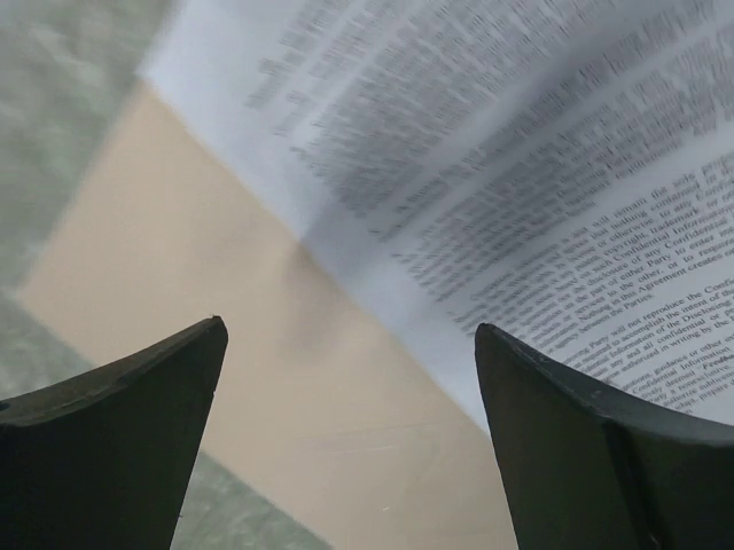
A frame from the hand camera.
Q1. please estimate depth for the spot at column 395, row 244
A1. 18.1 centimeters.

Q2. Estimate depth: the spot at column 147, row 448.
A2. Estimated at 9.8 centimeters.

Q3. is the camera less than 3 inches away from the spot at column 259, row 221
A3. No.

